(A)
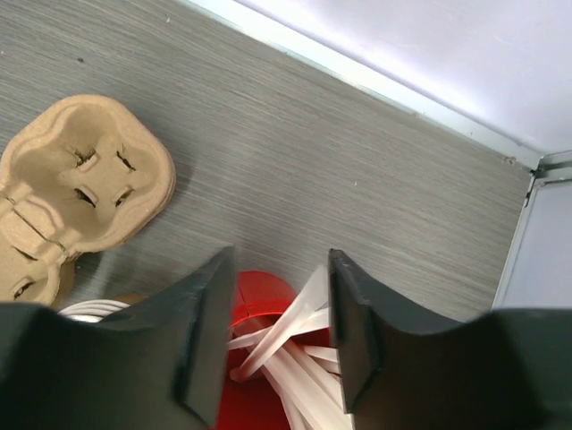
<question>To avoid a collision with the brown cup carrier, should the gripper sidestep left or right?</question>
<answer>right</answer>
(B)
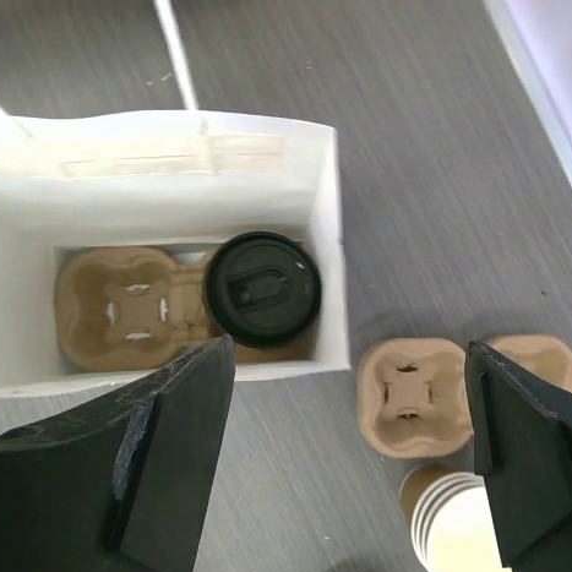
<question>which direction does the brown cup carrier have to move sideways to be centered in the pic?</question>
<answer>left</answer>
